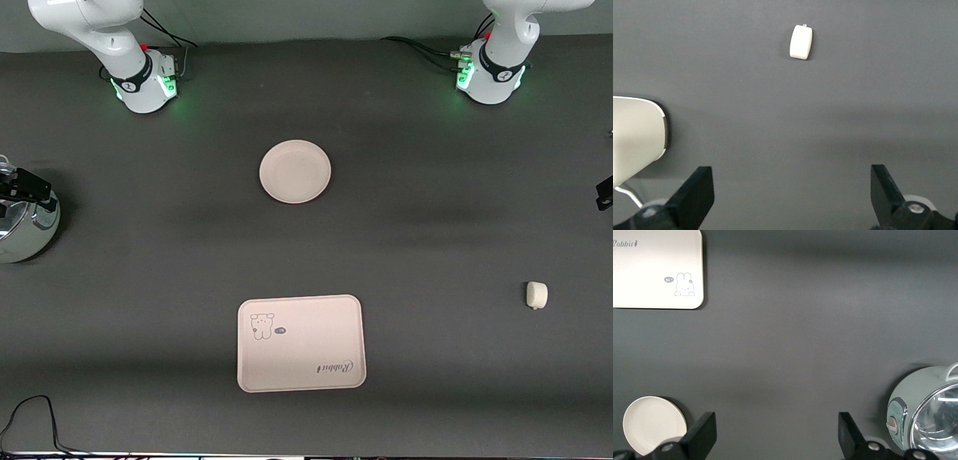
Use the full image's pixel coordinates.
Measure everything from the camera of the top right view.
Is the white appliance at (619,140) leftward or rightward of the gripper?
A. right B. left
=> B
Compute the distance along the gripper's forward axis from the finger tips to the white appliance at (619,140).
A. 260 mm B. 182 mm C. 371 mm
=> A
